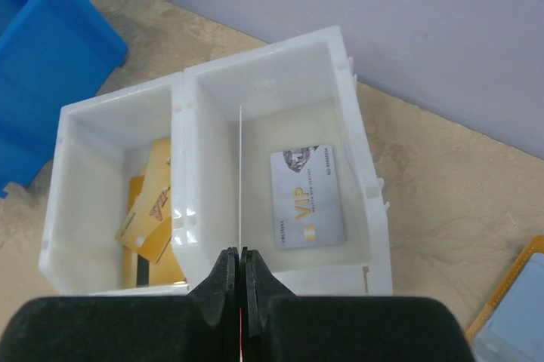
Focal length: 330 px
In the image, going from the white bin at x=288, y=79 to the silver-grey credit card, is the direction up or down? Down.
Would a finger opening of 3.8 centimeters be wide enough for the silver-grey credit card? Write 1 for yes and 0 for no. 0
